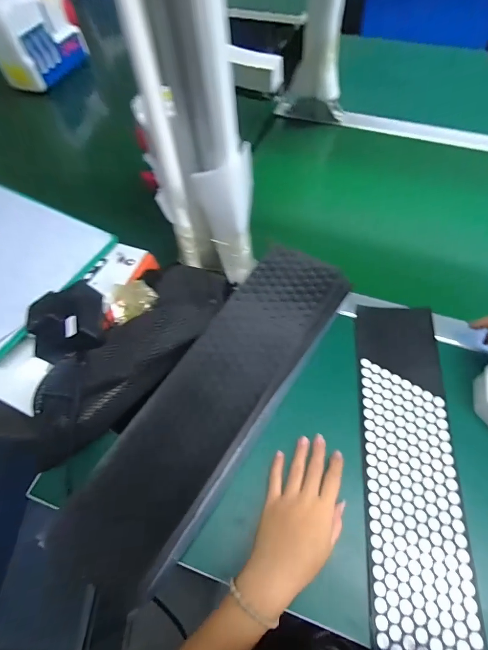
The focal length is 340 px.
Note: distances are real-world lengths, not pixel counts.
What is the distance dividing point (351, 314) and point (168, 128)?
0.970 ft

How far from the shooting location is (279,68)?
792 millimetres

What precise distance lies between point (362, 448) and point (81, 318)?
0.341m

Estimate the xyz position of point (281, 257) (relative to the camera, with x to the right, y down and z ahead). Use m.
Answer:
(0.052, -0.081, 0.458)

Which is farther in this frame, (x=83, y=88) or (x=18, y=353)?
(x=83, y=88)

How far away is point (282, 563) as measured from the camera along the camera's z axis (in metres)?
0.265

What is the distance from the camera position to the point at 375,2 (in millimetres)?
1706

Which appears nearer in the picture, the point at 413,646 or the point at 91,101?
the point at 413,646

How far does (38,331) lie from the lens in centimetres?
37.9

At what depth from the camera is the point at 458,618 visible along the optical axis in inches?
10.11

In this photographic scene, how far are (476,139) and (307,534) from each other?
0.780 metres

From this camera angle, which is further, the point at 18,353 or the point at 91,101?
the point at 91,101

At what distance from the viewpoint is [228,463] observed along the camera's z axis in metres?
0.319

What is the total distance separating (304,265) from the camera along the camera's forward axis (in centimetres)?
45.3

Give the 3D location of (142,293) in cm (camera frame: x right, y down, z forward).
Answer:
(-12.1, -3.2, 43.0)

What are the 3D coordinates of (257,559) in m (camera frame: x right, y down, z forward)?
(0.012, 0.209, 0.268)

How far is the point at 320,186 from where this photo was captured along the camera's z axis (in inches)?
36.07

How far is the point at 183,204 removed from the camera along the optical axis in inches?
16.88

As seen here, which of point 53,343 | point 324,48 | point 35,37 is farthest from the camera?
point 35,37

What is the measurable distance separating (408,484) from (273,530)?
6.21 inches

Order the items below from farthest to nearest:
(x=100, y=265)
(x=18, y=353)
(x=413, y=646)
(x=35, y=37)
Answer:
(x=35, y=37) → (x=100, y=265) → (x=18, y=353) → (x=413, y=646)

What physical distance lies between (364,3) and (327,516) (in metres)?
2.178

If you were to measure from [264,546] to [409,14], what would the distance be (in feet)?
7.294
